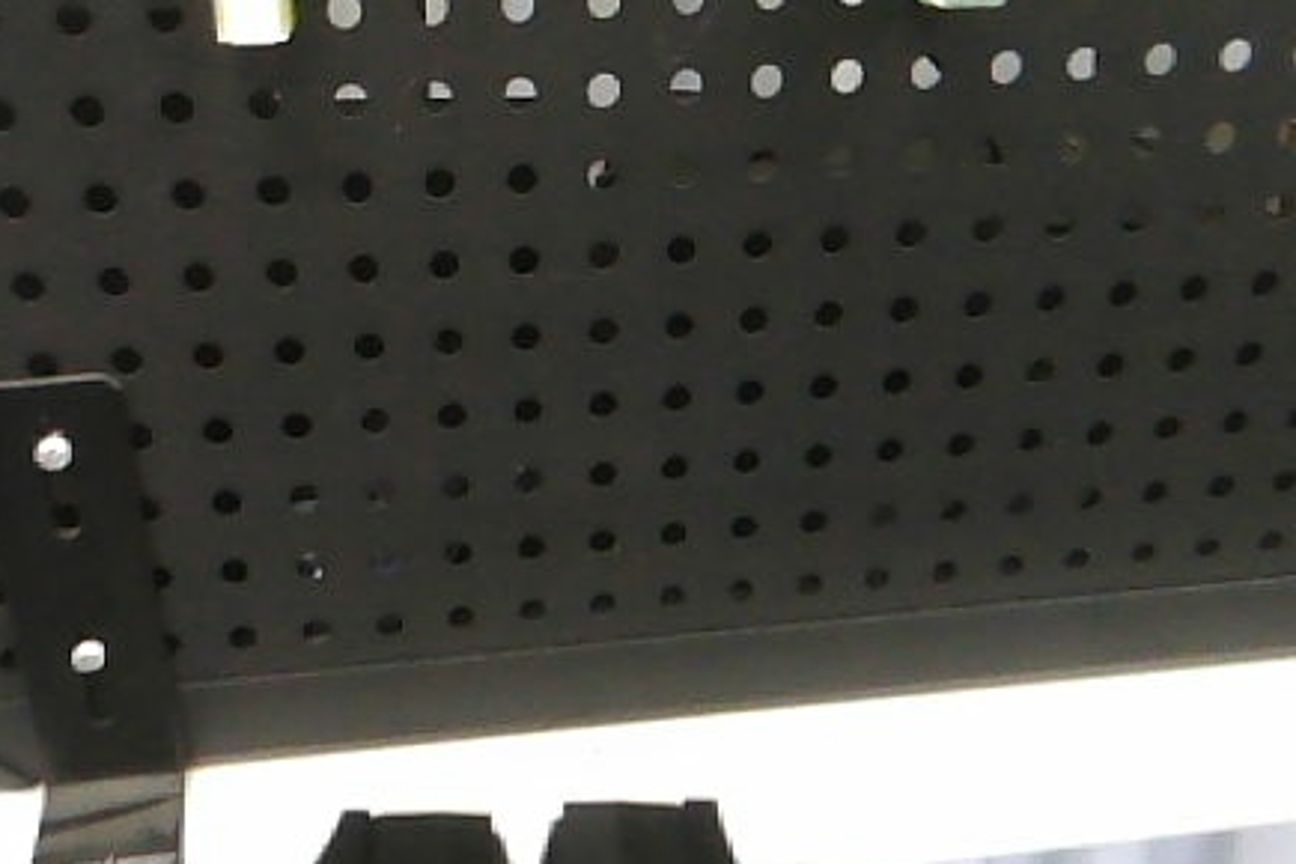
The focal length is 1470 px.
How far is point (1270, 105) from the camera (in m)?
0.30
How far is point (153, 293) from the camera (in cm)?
28.7
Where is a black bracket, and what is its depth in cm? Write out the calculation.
Location: (52, 439)
Endpoints: (35, 730), (177, 710)
Size in pixels = √((177 − 35)² + (730 − 710)²) = 143 px
Real size ≈ 3.0 cm
Depth = focal length × real size / size in pixels = 1470 × 3.0 / 143 = 30.8 cm
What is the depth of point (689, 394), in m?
0.31
